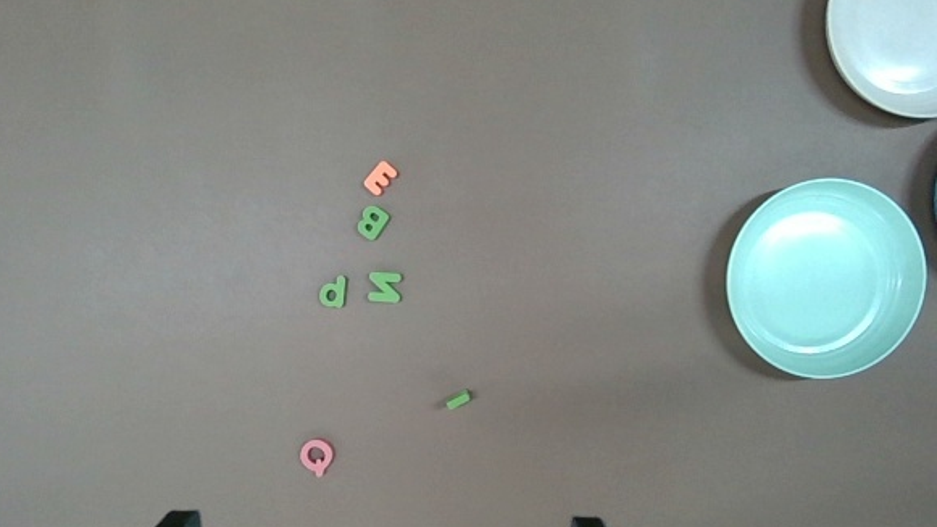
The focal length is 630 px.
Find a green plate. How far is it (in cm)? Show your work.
Location: (828, 263)
Endpoints: (826, 179), (826, 377)
Size in pixels = 377 - 179 = 198 px
True size ~ 19.7 cm
Distance = focal length * true size / size in pixels = 630 * 19.7 / 198 = 62.7 cm
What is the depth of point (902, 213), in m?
0.607
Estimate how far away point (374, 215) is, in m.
0.637
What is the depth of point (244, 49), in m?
0.631
